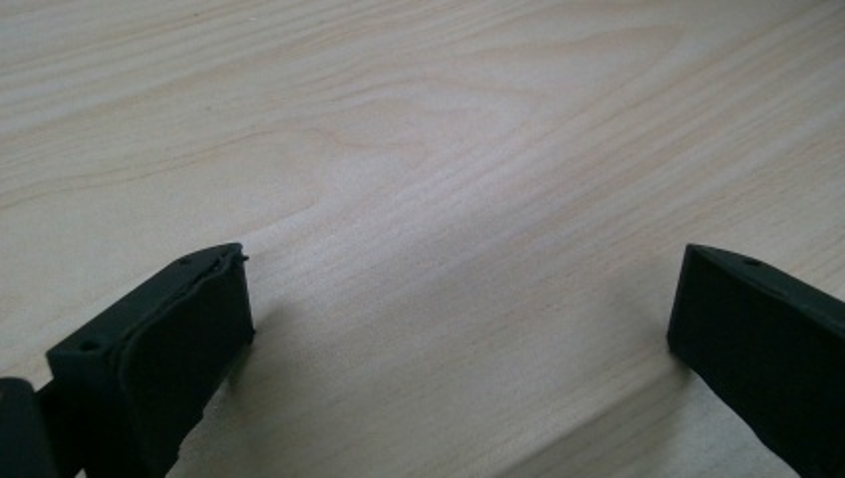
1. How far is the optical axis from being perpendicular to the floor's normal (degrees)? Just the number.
64
